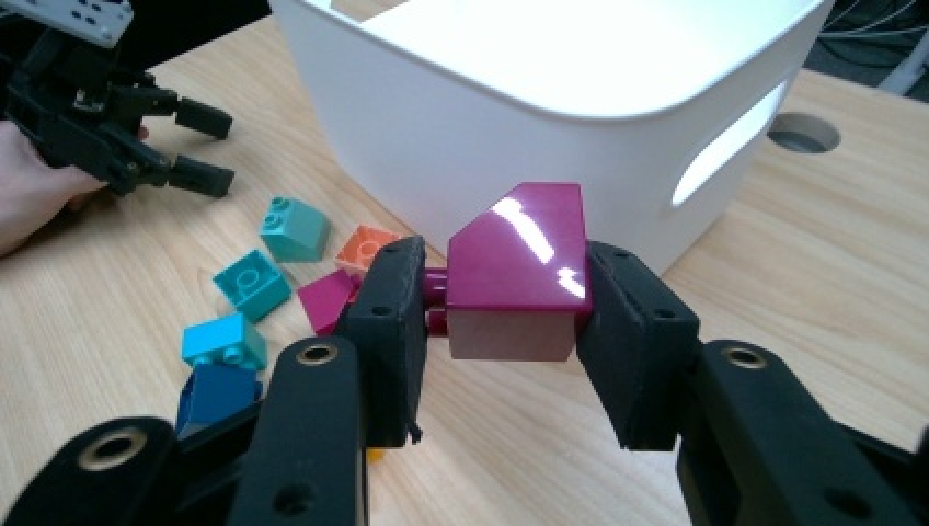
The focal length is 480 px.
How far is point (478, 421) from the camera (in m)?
0.23
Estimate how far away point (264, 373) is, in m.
0.27
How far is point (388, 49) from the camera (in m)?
0.18
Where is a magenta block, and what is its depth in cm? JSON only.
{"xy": [515, 281], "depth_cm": 9.6}
